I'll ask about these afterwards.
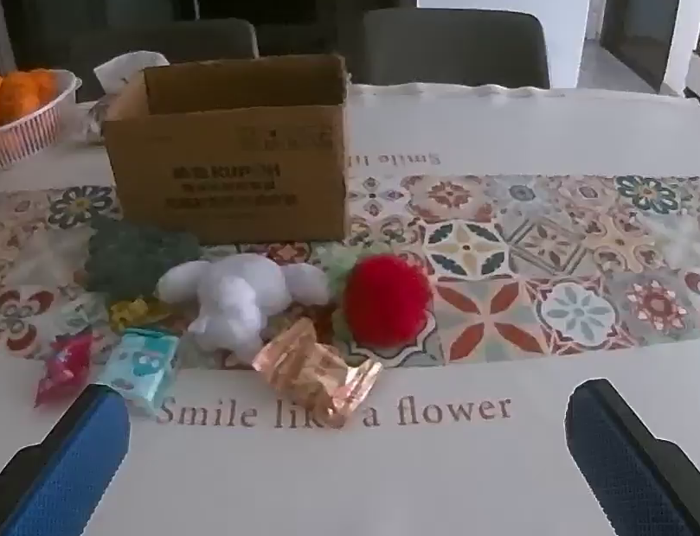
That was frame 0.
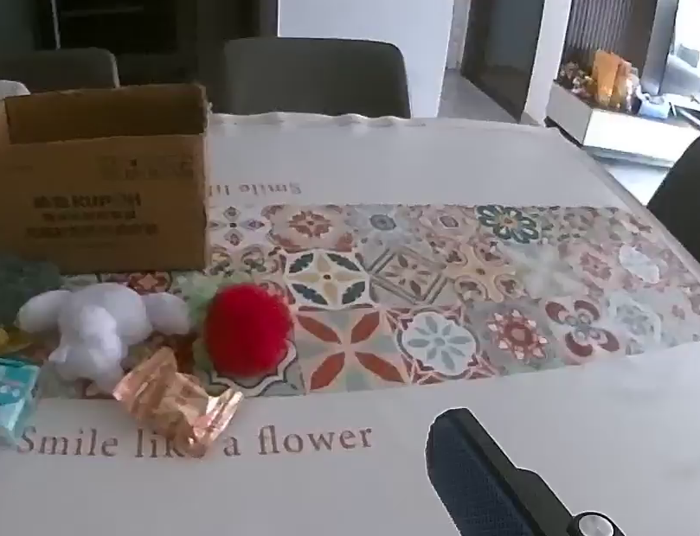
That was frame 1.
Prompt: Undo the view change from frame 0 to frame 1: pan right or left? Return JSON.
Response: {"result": "left"}

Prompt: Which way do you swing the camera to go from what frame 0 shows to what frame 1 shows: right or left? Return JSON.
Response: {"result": "right"}

